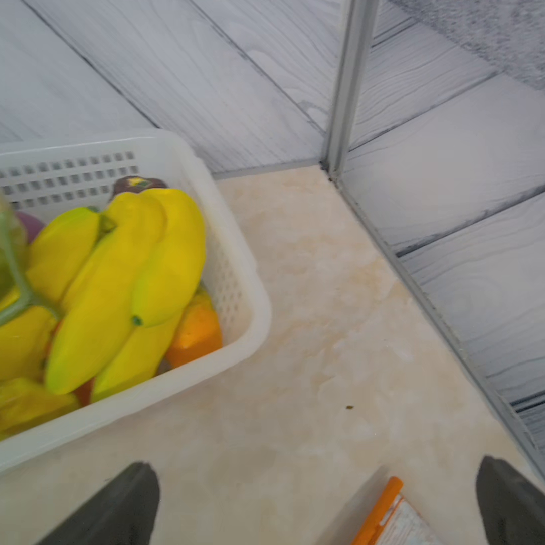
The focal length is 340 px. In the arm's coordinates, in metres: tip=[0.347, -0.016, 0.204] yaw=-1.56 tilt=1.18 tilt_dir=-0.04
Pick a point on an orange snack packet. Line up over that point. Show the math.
Orange snack packet: at (385, 527)
Going straight down, the gripper lands at: (285, 536)
Error right in the image ~ 0.070 m
Error up in the image ~ 0.005 m
Image right, in the arm's axes = (cos(yaw), sin(yaw)) = (cos(-1.56), sin(-1.56)) = (0.011, -1.000)
Image up, in the arm's axes = (-sin(yaw), cos(yaw)) = (1.000, 0.011)
Move = error right * image right + error up * image up = 0.070 * (0.011, -1.000) + 0.005 * (1.000, 0.011) = (0.006, -0.070) m
New position = tip + move = (0.347, -0.016) + (0.006, -0.070) = (0.353, -0.086) m
Length of the move = sqrt(0.006**2 + (-0.070)**2) = 0.070 m
Lined up before the move (within 0.02 m)? 0.070 >= 0.02, so no
